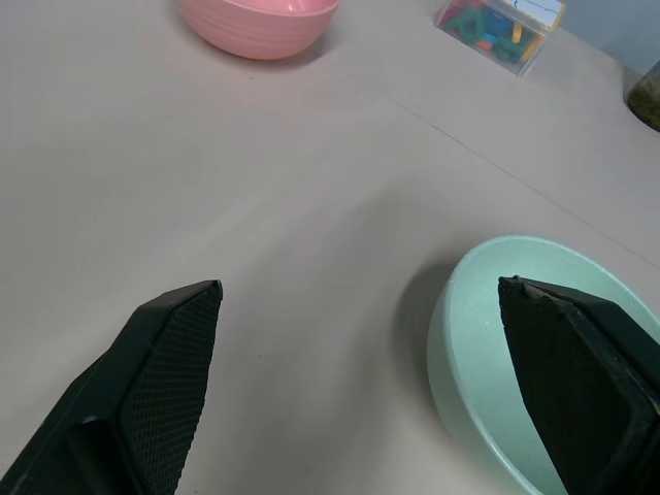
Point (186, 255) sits 21.0 cm from the camera.
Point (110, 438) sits 5.8 cm from the camera.
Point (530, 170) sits 36.0 cm from the camera.
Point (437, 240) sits 27.2 cm from the camera.
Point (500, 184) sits 33.5 cm from the camera.
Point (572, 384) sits 7.0 cm from the camera.
